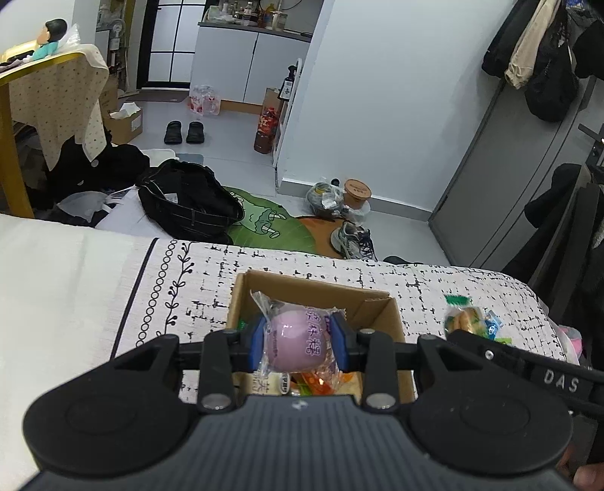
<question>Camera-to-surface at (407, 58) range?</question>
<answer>Around 93.6 cm</answer>
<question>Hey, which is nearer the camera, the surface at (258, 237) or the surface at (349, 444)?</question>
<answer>The surface at (349, 444)</answer>
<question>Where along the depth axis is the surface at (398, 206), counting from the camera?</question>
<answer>Around 149.1 cm</answer>
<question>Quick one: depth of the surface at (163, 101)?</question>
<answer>Around 205.0 cm</answer>
